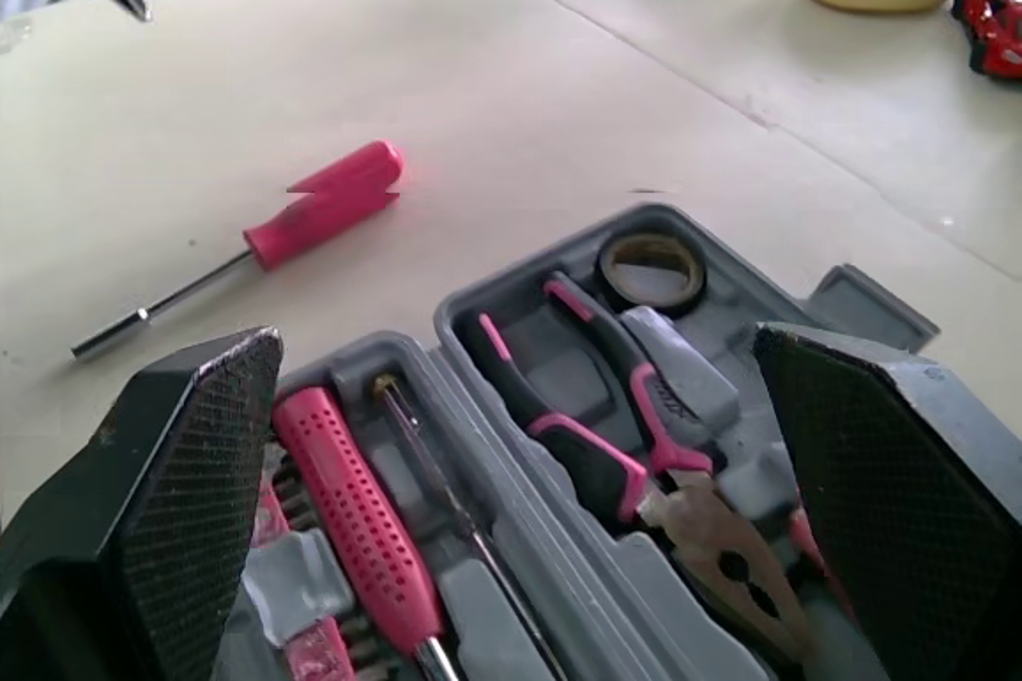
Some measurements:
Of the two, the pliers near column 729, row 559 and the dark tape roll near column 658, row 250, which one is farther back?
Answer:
the dark tape roll
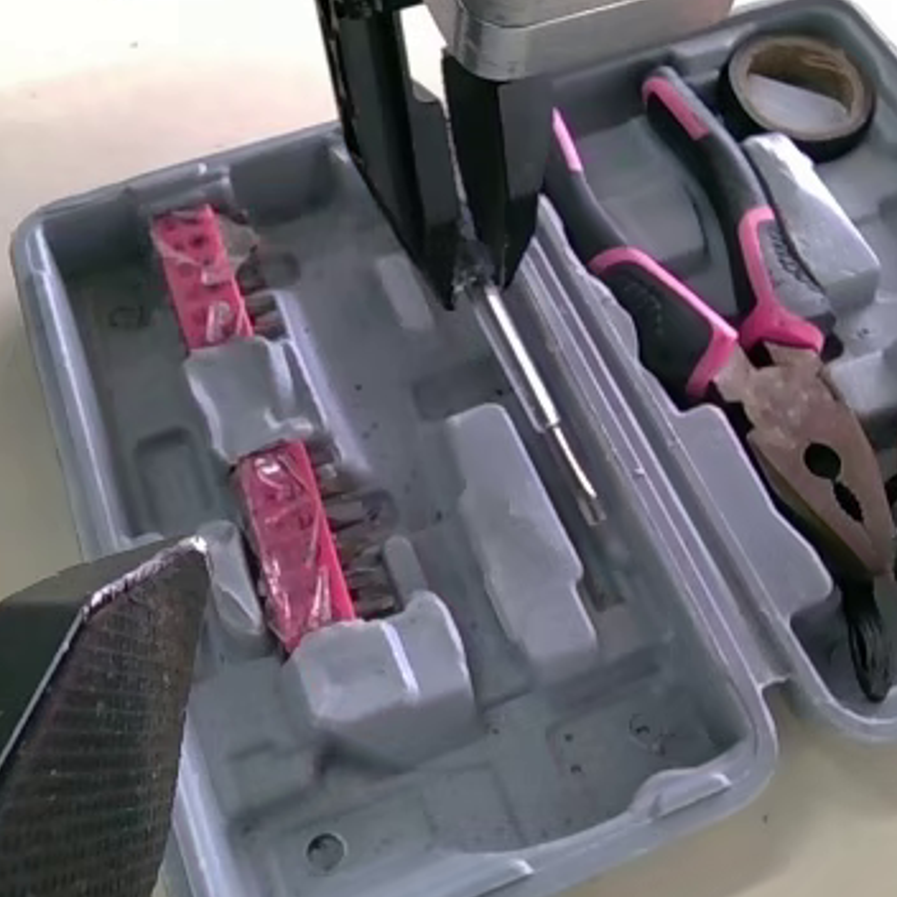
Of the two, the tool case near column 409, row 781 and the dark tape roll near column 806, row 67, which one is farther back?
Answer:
the dark tape roll
